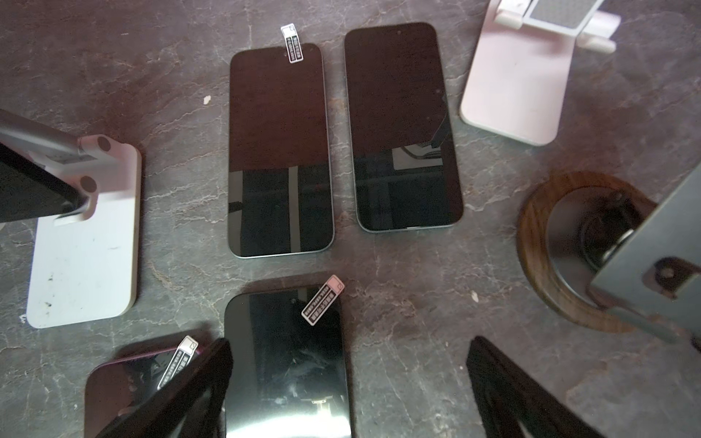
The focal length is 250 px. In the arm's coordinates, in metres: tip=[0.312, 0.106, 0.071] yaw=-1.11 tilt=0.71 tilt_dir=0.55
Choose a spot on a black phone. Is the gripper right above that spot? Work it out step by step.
Black phone: at (288, 384)
Going straight down, the gripper lands at: (351, 323)
Offset right in the image ~ -0.037 m
Offset up in the image ~ -0.030 m
Image right, in the arm's axes = (cos(yaw), sin(yaw)) = (cos(-1.11), sin(-1.11)) = (0.445, -0.896)
Image up, in the arm's axes = (-sin(yaw), cos(yaw)) = (0.896, 0.445)
Move = offset right * image right + offset up * image up = -0.037 * (0.445, -0.896) + (-0.030) * (0.896, 0.445) = (-0.043, 0.020) m
New position = tip + move = (0.312, 0.106) + (-0.043, 0.020) = (0.269, 0.126) m
Length of the move = sqrt((-0.043)**2 + 0.020**2) = 0.047 m
Lined up (within 0.02 m)? 0.047 >= 0.02, so no
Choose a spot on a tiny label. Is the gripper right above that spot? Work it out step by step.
Tiny label: at (320, 303)
Going straight down, the gripper lands at: (351, 323)
Offset right in the image ~ -0.018 m
Offset up in the image ~ 0.012 m
Image right, in the arm's axes = (cos(yaw), sin(yaw)) = (cos(-1.11), sin(-1.11)) = (0.445, -0.896)
Image up, in the arm's axes = (-sin(yaw), cos(yaw)) = (0.896, 0.445)
Move = offset right * image right + offset up * image up = -0.018 * (0.445, -0.896) + 0.012 * (0.896, 0.445) = (0.003, 0.021) m
New position = tip + move = (0.312, 0.106) + (0.003, 0.021) = (0.315, 0.127) m
Length of the move = sqrt(0.003**2 + 0.021**2) = 0.021 m
Lined up (within 0.02 m)? 0.021 >= 0.02, so no
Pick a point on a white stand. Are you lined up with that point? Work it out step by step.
White stand: at (86, 245)
Going straight down, the gripper lands at: (351, 323)
Offset right in the image ~ -0.172 m
Offset up in the image ~ 0.046 m
Image right, in the arm's axes = (cos(yaw), sin(yaw)) = (cos(-1.11), sin(-1.11)) = (0.445, -0.896)
Image up, in the arm's axes = (-sin(yaw), cos(yaw)) = (0.896, 0.445)
Move = offset right * image right + offset up * image up = -0.172 * (0.445, -0.896) + 0.046 * (0.896, 0.445) = (-0.035, 0.175) m
New position = tip + move = (0.312, 0.106) + (-0.035, 0.175) = (0.277, 0.281) m
Length of the move = sqrt((-0.035)**2 + 0.175**2) = 0.178 m
Lined up (within 0.02 m)? 0.178 >= 0.02, so no
